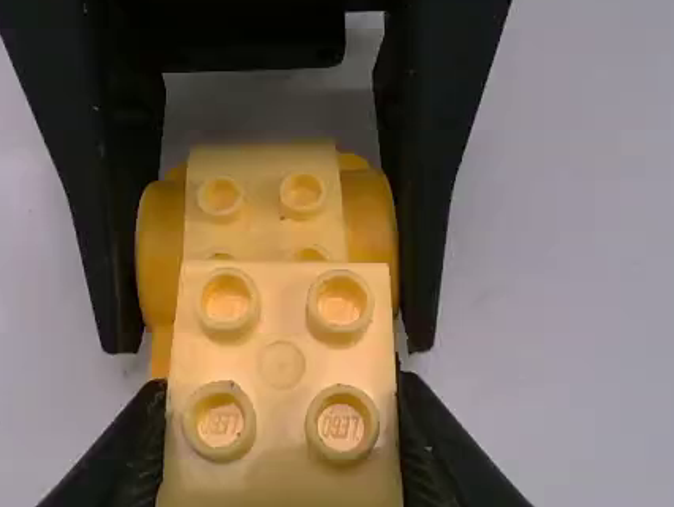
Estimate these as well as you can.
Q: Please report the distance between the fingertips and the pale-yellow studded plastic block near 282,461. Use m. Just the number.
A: 0.014
